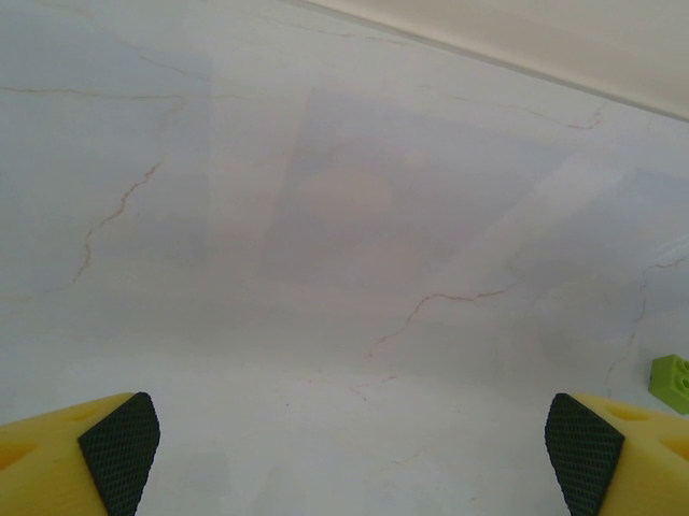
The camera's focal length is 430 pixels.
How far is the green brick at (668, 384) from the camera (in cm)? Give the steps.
Actual size ≈ 3.7 cm
Opposite edges: (668, 356), (668, 405)
Size in pixels = 405 - 356 = 49 px
Depth = focal length · actual size / size in pixels = 430 · 3.7 / 49 = 32.5 cm
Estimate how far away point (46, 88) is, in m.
0.290
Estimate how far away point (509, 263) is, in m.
0.342
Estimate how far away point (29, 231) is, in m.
0.244
